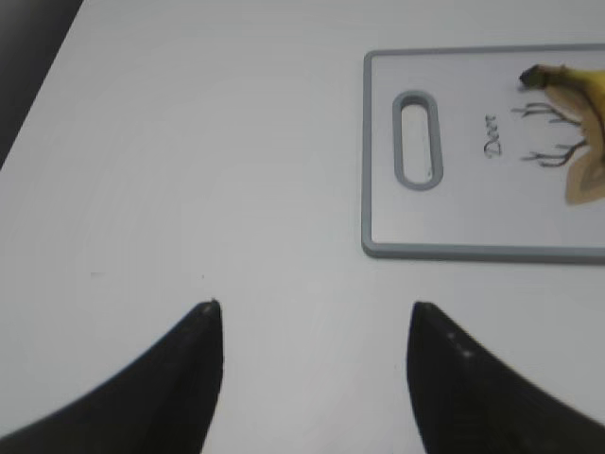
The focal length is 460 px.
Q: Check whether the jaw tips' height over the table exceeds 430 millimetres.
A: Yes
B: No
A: B
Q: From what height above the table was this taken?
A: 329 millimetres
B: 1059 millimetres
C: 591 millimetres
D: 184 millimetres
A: A
